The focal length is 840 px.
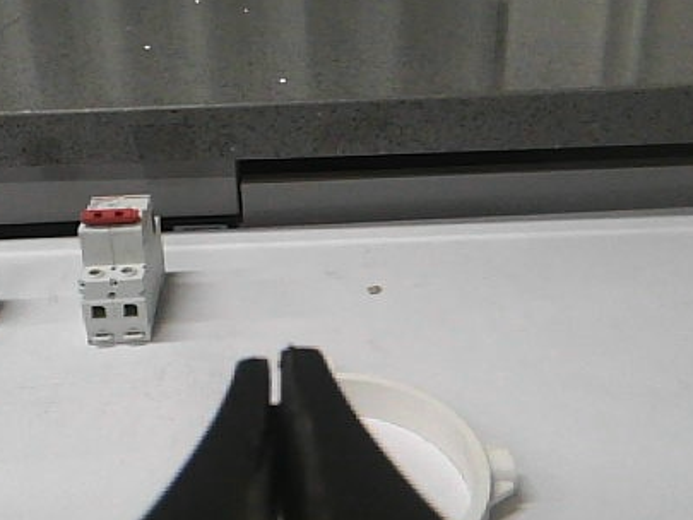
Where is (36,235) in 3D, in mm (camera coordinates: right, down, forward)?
(-220, -17, 585)

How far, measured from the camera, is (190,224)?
601 millimetres

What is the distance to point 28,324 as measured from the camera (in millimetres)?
489

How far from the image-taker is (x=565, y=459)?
1.303 ft

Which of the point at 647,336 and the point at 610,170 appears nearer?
the point at 647,336

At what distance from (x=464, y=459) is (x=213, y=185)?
0.924ft

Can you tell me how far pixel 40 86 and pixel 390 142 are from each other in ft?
0.831

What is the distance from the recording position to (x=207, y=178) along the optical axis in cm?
57.7

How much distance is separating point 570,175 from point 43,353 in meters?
0.370

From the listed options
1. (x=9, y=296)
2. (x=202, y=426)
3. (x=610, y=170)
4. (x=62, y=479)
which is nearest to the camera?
(x=62, y=479)

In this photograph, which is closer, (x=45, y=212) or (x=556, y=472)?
(x=556, y=472)

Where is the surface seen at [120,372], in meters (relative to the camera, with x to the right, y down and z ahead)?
(-0.121, 0.060, 0.450)

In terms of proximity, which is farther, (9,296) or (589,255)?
(589,255)

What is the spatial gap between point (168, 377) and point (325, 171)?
21.0 centimetres

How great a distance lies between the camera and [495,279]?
53.5cm

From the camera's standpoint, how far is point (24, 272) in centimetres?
54.4

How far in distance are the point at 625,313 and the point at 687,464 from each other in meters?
0.122

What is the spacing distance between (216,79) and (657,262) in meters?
0.316

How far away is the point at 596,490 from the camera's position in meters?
0.381

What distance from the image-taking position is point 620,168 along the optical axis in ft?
1.975

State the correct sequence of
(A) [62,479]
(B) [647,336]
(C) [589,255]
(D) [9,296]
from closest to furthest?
1. (A) [62,479]
2. (B) [647,336]
3. (D) [9,296]
4. (C) [589,255]

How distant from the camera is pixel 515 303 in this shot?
511 millimetres

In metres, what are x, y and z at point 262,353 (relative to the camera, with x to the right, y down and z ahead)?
(-0.046, 0.051, 0.466)
